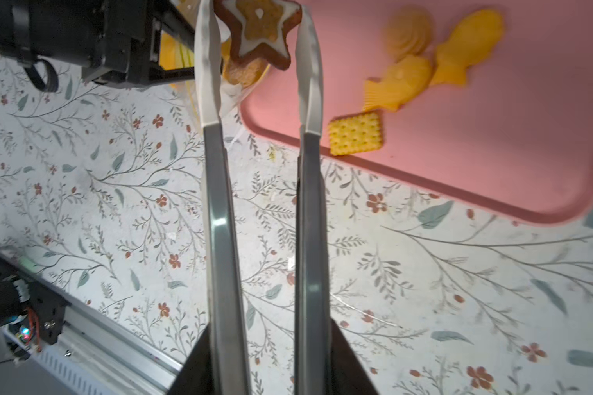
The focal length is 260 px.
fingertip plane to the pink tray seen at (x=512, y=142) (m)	0.14
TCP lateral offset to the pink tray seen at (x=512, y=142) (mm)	right: 192
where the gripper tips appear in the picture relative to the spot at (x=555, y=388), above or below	above
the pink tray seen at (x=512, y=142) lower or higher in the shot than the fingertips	higher
